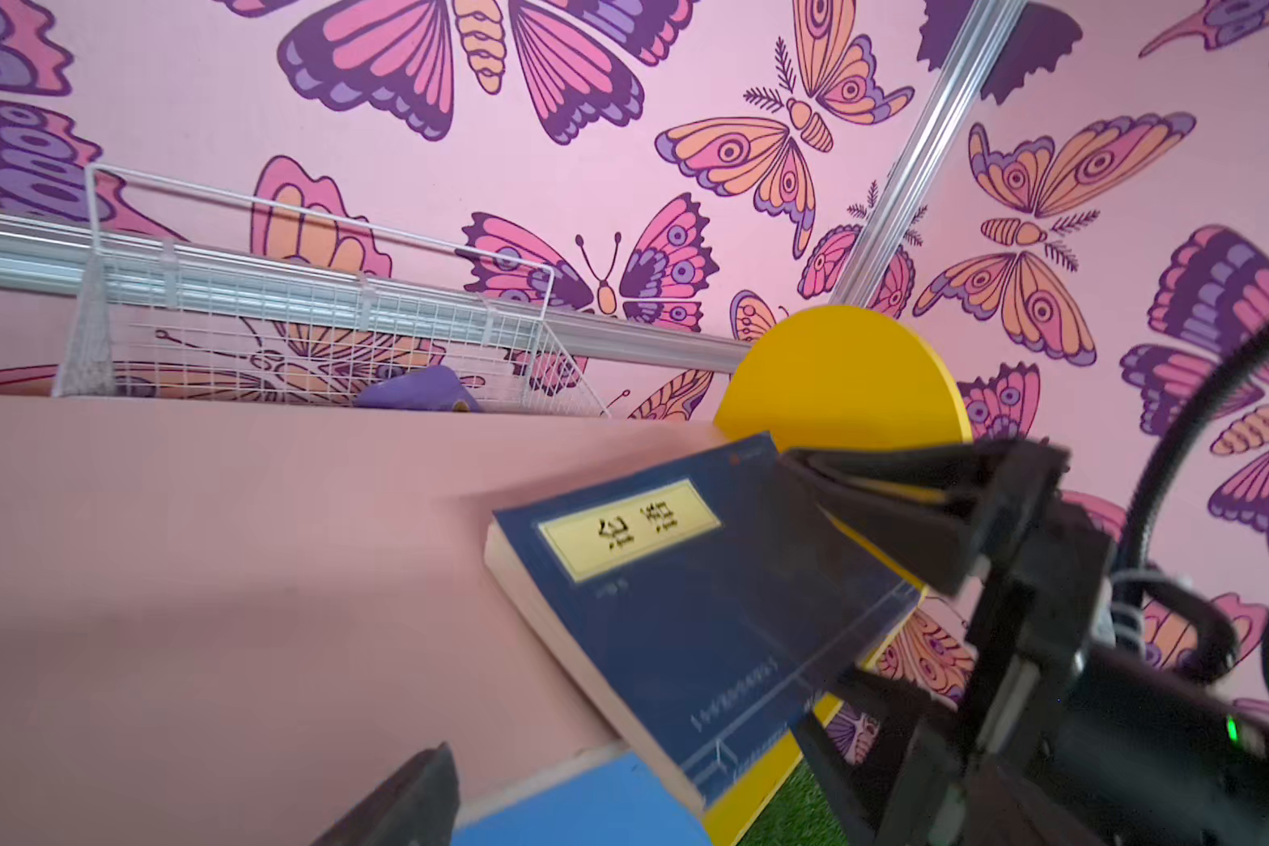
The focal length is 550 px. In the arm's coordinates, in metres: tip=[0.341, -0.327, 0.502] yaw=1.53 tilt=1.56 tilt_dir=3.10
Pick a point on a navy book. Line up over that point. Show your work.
Navy book: at (685, 581)
Where the gripper would land: below the picture
Offset right in the picture ≈ 0.011 m
Offset up in the picture ≈ 0.130 m
Picture right, in the arm's axes = (cos(yaw), sin(yaw)) = (cos(1.53), sin(1.53)) = (0.041, 0.999)
Picture up, in the arm's axes = (-sin(yaw), cos(yaw)) = (-0.999, 0.041)
Move = offset right · picture right + offset up · picture up = 0.011 · (0.041, 0.999) + 0.130 · (-0.999, 0.041) = (-0.129, 0.016) m
Goal = tip + move = (0.341, -0.327) + (-0.129, 0.016) = (0.212, -0.311) m
Length of the move = √((-0.129)² + 0.016²) = 0.130 m
Already lined up (within 0.02 m)? 0.130 ≥ 0.02, so no
